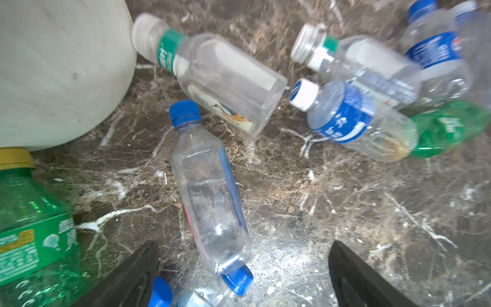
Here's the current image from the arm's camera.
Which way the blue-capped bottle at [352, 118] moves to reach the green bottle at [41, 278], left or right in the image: left.
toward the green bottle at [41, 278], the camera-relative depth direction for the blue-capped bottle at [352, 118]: closer
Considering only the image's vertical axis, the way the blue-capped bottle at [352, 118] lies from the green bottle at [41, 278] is up.
